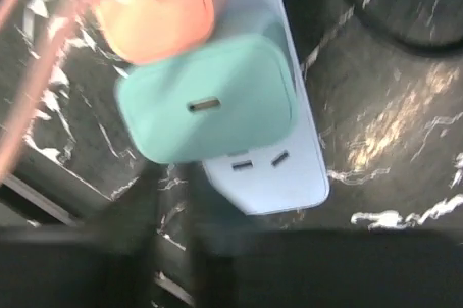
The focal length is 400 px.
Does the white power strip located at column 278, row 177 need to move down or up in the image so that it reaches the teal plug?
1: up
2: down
1
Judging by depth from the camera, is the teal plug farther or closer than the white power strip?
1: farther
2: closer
2
